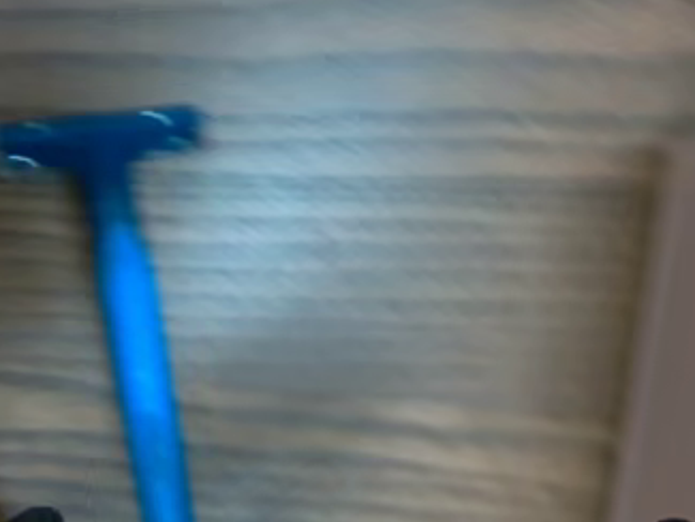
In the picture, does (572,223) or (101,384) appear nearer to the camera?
(101,384)

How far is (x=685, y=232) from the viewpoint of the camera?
8.06 inches

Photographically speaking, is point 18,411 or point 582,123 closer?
point 18,411

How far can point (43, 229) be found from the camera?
0.15m

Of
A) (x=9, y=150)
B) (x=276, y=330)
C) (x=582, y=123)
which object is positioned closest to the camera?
(x=9, y=150)

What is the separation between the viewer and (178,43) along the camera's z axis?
161 mm

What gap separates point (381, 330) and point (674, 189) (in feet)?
0.33

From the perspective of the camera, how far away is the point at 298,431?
173mm

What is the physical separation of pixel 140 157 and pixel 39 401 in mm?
59

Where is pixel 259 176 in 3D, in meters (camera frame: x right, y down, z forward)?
(-0.021, -0.020, 0.167)

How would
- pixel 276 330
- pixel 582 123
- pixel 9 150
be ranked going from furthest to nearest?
pixel 582 123 > pixel 276 330 > pixel 9 150

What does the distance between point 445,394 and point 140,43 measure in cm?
11.5

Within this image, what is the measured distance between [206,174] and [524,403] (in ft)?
0.35

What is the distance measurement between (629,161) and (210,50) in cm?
12.0

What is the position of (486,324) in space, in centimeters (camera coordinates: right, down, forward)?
(3.8, 1.7, 18.8)

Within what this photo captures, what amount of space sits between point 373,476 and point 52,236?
9.8cm

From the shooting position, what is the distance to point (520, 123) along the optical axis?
189 millimetres

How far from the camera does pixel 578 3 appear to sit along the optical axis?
193 millimetres

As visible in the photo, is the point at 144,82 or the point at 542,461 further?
the point at 542,461

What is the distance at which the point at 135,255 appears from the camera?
0.16 metres

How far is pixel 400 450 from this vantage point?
18.2 centimetres

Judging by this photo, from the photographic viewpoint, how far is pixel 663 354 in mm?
205

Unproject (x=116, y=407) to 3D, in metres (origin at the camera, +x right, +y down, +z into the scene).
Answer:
(-0.053, 0.034, 0.159)
